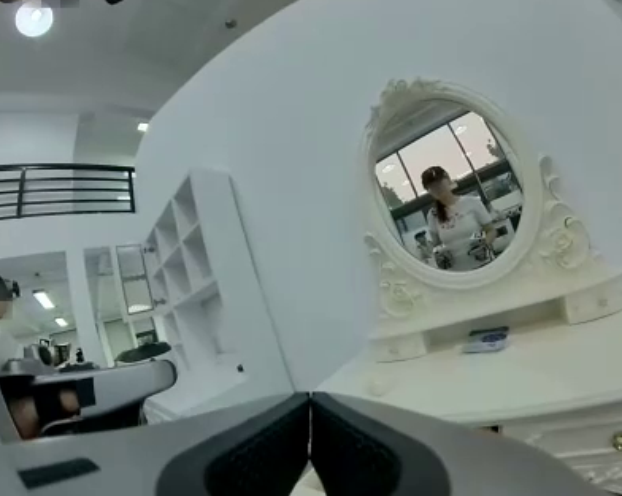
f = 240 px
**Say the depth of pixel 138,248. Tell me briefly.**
Looking through the camera, pixel 138,248 is about 1.73 m away.

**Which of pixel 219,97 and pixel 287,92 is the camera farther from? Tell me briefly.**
Of pixel 219,97 and pixel 287,92, the one with the larger depth is pixel 219,97.

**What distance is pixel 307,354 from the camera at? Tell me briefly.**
The distance from the camera to pixel 307,354 is 1.10 m.

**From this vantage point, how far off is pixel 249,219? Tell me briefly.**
From the viewpoint of this photo, pixel 249,219 is 1.31 m away.

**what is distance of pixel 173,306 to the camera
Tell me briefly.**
Seen from the camera, pixel 173,306 lies at a depth of 1.49 m.

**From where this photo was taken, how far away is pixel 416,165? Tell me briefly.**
The camera is separated from pixel 416,165 by 0.76 m.

